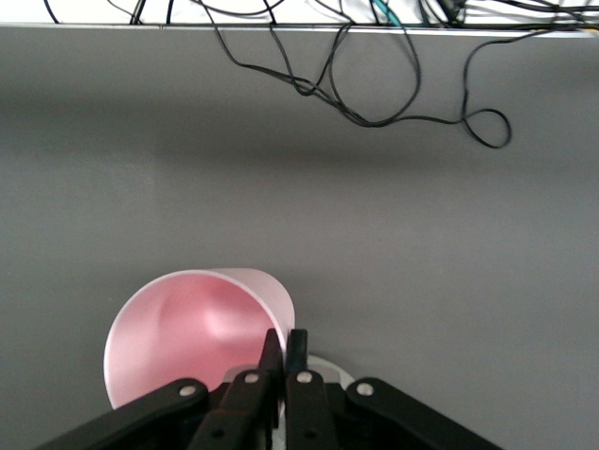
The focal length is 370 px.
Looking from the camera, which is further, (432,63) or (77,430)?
(432,63)

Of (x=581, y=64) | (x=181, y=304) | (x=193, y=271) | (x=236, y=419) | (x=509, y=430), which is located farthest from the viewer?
(x=509, y=430)

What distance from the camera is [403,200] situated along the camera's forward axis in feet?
1.742

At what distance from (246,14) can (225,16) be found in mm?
31

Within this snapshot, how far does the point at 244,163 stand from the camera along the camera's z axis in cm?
54.1

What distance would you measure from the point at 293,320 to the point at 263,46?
0.467 metres

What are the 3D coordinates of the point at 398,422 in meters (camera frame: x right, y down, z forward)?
(0.026, 0.052, 0.095)

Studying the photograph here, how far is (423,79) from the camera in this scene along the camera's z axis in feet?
1.705

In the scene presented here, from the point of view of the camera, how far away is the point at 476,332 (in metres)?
0.536

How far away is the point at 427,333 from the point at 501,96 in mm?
358

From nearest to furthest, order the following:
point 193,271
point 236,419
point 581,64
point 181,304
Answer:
1. point 236,419
2. point 193,271
3. point 181,304
4. point 581,64

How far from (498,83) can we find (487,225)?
0.660 feet

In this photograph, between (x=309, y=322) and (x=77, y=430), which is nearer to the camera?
(x=77, y=430)

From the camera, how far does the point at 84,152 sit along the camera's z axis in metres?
0.553

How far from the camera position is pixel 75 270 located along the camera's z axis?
0.566 metres

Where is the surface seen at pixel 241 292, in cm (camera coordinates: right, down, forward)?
(-3.5, 4.1, 22.4)

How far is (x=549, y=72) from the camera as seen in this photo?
509 mm

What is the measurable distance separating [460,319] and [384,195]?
0.216 metres

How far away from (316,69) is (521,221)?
1.210 ft

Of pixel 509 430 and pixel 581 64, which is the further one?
pixel 509 430

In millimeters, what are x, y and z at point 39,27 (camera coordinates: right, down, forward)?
(-386, -292, 545)

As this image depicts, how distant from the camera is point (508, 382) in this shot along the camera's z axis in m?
0.538

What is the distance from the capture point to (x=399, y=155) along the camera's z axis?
0.528 metres
